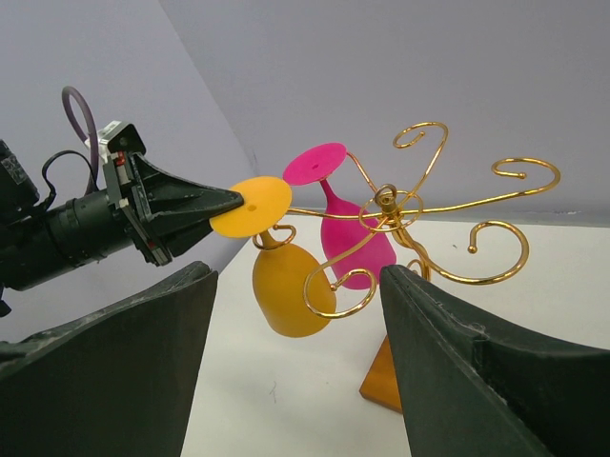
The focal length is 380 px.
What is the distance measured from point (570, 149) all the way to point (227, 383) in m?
0.689

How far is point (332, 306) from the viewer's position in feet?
1.215

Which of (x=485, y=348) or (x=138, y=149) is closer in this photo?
(x=485, y=348)

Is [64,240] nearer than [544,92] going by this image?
Yes

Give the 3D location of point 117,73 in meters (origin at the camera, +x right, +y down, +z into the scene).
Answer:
(-0.363, -0.298, 0.728)

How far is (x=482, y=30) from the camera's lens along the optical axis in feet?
1.754

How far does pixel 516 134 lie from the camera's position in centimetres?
61.2

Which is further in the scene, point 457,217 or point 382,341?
point 457,217

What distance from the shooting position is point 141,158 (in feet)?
1.156

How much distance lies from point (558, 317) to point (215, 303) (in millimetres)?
648

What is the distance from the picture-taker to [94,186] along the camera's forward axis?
0.347m

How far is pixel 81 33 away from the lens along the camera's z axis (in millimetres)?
672

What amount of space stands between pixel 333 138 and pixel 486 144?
30.8 centimetres

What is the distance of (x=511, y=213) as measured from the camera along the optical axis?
2.336ft

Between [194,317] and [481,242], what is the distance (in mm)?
670

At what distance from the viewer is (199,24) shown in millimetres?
774

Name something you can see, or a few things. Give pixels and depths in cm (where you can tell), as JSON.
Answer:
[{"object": "pink wine glass", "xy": [372, 259]}, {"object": "rack", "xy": [386, 200], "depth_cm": 33.5}]

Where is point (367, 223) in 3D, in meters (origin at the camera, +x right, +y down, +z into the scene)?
(0.063, -0.002, 0.363)
